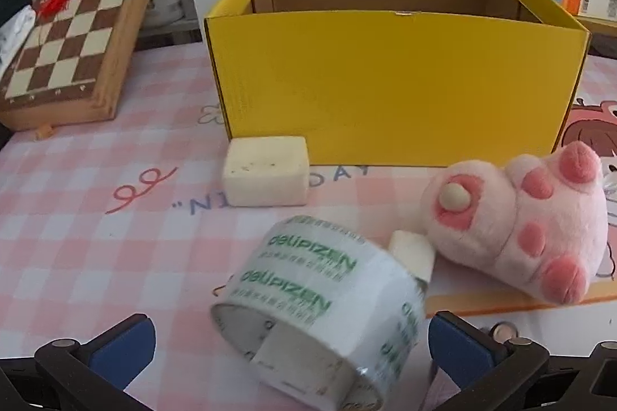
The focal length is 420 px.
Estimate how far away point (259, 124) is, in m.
0.280
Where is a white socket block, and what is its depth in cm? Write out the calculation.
Pixel: (266, 170)
Opposite edges: (222, 173), (310, 170)
Size in pixels = sqrt((310 - 222)^2 + (173 - 170)^2) = 88 px
True size: about 5.6 cm
Depth = focal length * true size / size in pixels = 420 * 5.6 / 88 = 26.7 cm
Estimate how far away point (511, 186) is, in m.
0.191
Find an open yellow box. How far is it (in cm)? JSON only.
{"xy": [395, 78], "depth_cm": 24.5}
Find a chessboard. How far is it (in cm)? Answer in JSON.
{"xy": [78, 22], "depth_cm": 36.6}
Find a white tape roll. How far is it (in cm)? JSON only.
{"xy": [322, 316], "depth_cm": 13.6}
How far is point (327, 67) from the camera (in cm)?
24.2
